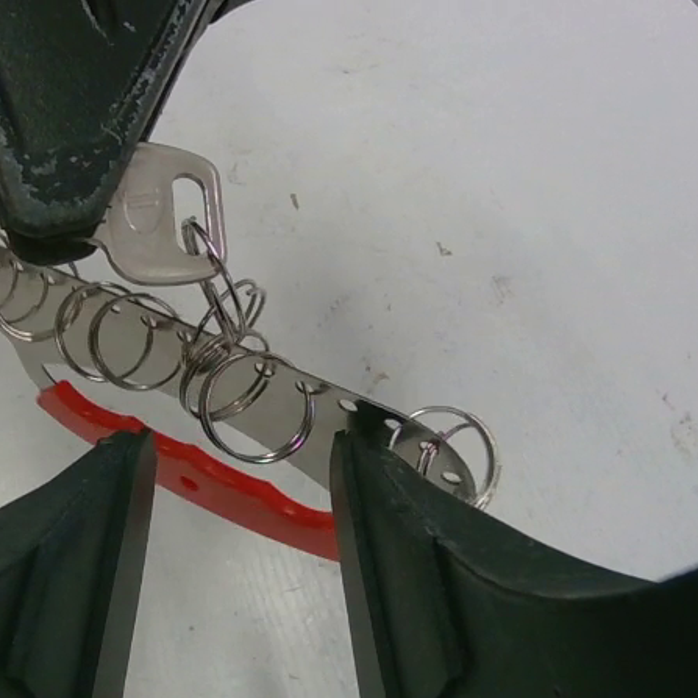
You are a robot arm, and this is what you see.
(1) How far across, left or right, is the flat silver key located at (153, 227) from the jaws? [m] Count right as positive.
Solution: -0.013
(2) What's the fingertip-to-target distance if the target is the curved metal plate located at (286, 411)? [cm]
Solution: 1.4
